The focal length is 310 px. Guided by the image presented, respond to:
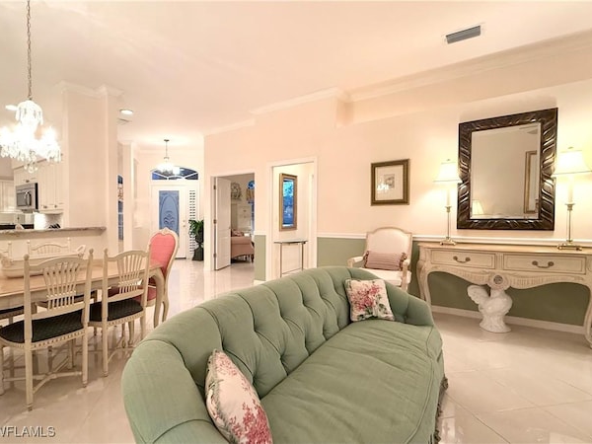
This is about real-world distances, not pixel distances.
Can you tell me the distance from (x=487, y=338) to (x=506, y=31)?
305cm

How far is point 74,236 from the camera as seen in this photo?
409 centimetres

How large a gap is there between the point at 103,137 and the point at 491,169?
16.9ft

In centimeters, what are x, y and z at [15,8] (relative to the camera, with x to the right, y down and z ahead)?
(-241, -183, 264)

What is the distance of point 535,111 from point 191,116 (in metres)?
5.04

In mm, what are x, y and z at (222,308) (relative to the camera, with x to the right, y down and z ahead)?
(-322, 379, 1345)

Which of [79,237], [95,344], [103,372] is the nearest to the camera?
[103,372]

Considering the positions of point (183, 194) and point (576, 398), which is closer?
point (576, 398)

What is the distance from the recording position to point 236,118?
5.66 metres

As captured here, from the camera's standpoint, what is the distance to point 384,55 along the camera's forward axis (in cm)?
348

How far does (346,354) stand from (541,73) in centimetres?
379

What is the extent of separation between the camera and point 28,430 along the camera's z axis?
1738mm

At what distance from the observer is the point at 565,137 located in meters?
3.05

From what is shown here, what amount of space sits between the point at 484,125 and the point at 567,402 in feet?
8.89

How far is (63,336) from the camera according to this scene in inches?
82.8

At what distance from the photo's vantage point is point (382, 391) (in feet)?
4.21

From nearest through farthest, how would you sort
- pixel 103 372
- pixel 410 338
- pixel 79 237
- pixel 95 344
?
pixel 410 338
pixel 103 372
pixel 95 344
pixel 79 237

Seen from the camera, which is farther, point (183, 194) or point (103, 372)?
point (183, 194)

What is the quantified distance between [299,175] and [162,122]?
288 cm

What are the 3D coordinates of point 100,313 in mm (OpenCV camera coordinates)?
(-1558, 726, 2446)

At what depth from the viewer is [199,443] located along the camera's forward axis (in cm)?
75

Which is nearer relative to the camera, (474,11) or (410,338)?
(410,338)

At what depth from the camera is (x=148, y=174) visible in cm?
831
